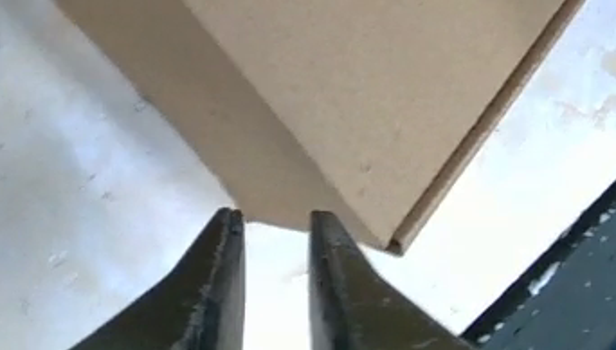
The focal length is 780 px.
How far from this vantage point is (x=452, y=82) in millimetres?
173

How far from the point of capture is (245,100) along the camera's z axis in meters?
0.15

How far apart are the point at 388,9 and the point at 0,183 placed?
91mm

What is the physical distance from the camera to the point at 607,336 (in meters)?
0.33

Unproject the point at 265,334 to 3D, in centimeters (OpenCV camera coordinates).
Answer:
(-1.2, 4.5, 22.3)

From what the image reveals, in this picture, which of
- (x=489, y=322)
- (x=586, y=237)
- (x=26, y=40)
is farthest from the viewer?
(x=586, y=237)

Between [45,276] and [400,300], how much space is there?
106 mm

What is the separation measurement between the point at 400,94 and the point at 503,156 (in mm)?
119

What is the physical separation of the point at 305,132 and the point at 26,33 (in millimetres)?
66

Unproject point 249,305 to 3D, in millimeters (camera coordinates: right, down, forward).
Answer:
(-16, 36, 217)

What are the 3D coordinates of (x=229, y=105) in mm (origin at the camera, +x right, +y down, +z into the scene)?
(-16, -14, 156)

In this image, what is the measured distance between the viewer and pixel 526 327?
0.972 feet

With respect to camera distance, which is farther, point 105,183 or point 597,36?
point 597,36

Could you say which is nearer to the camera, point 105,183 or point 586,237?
point 105,183

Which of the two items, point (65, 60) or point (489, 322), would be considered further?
point (489, 322)

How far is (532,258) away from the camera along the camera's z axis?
0.29m

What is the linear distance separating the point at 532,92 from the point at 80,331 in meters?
0.17

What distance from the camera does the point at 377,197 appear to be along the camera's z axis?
16.7cm

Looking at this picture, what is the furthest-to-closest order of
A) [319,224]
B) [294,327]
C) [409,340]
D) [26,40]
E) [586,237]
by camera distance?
[586,237] > [294,327] > [26,40] > [319,224] > [409,340]

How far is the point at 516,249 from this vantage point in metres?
0.29

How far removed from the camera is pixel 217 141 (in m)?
0.18

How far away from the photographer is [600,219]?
0.32m

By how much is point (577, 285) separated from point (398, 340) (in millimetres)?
246
